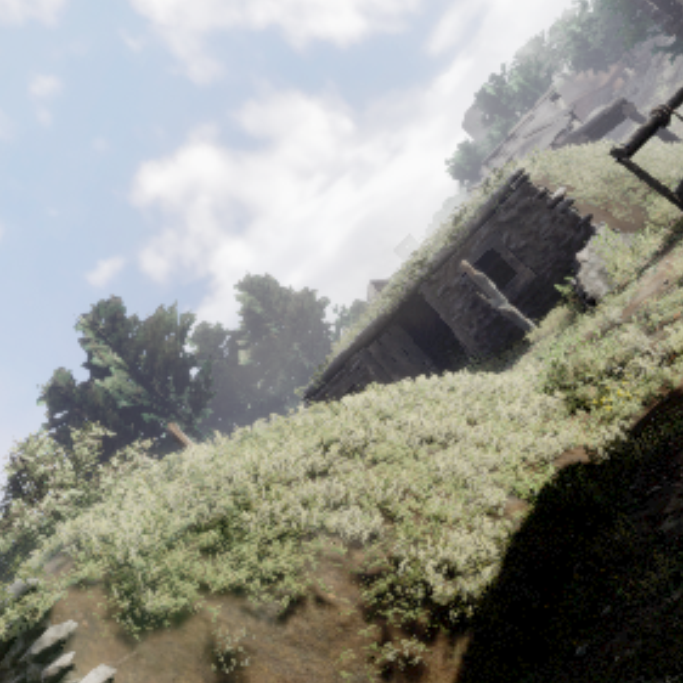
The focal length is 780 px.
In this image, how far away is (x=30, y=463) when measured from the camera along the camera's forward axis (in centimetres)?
1924

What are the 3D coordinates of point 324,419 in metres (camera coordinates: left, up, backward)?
(0.24, -0.95, -9.08)

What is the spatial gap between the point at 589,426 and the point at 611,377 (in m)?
1.47

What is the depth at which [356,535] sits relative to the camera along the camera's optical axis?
706cm

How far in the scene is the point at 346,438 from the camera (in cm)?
865

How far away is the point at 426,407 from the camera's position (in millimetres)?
9703

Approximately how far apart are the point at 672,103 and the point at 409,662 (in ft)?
39.0

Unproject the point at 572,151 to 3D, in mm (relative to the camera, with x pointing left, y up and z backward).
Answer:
(-5230, 4290, -19697)

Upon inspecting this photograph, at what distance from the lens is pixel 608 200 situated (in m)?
17.9

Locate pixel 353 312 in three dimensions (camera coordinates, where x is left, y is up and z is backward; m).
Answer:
(-0.69, 2.32, -74.30)

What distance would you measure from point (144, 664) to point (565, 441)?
522cm

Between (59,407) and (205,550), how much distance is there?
3265 cm

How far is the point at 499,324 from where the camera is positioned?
1881cm

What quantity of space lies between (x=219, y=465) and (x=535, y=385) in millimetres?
5204

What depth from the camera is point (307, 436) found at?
8.86 metres

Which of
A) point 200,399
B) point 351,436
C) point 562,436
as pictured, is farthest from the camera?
point 200,399

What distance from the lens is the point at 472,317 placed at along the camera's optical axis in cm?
1912

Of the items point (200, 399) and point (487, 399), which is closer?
point (487, 399)

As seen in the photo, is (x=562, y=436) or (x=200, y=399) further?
(x=200, y=399)

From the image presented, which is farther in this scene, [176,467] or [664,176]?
[664,176]

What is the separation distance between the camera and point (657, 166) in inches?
770

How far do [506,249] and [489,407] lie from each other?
8.60 m

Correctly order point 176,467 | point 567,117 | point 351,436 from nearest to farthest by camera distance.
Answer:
point 176,467
point 351,436
point 567,117
